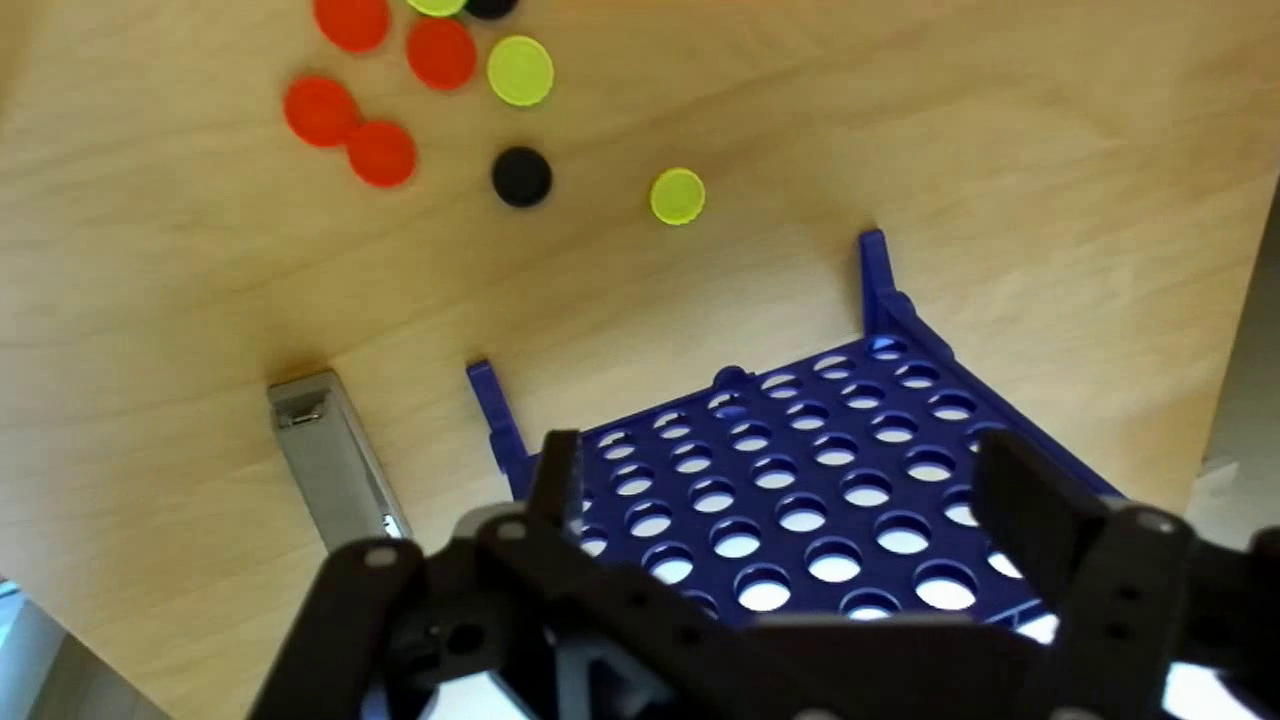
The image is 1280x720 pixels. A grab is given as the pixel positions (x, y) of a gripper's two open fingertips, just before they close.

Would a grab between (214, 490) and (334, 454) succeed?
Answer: No

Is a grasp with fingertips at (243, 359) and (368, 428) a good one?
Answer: No

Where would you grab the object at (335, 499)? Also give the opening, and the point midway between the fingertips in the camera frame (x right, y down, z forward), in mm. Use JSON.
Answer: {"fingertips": [[280, 477], [394, 439]], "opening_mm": 70, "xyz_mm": [-185, 56, 444]}

